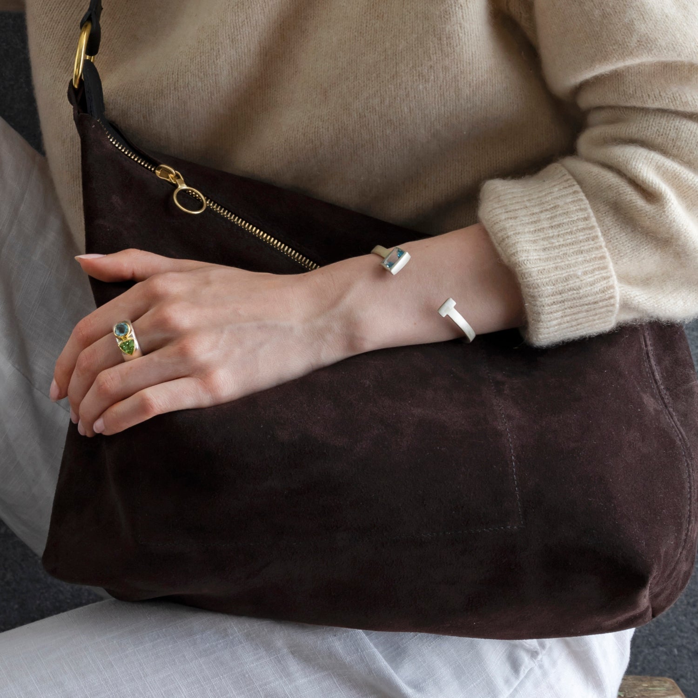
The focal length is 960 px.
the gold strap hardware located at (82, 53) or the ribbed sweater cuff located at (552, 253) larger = The ribbed sweater cuff
